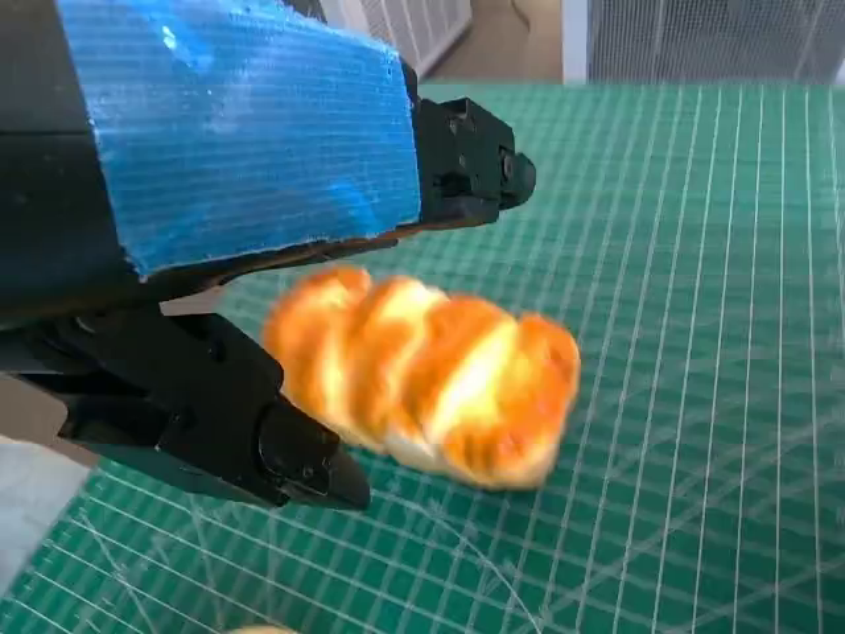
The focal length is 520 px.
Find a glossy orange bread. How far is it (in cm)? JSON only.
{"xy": [429, 377], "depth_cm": 15.5}
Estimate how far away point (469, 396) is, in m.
0.151
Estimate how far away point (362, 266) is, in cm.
25.3
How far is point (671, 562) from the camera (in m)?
0.148
